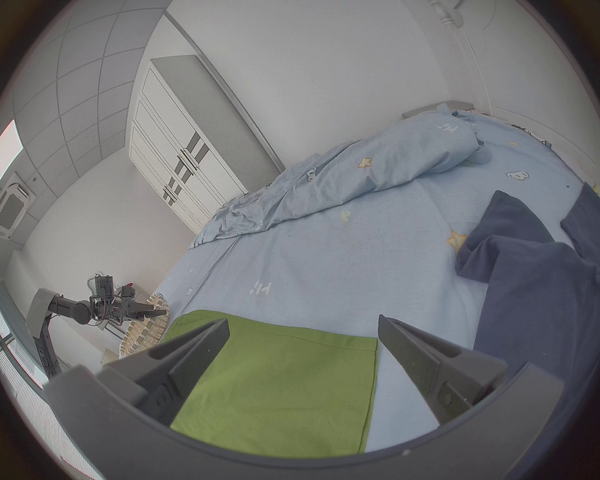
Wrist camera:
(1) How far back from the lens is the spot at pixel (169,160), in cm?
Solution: About 127.1 centimeters.
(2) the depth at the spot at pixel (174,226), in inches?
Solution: About 86.0 inches.
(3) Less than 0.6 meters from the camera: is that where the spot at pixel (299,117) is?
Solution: No.
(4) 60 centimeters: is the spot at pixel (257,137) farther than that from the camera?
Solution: Yes.
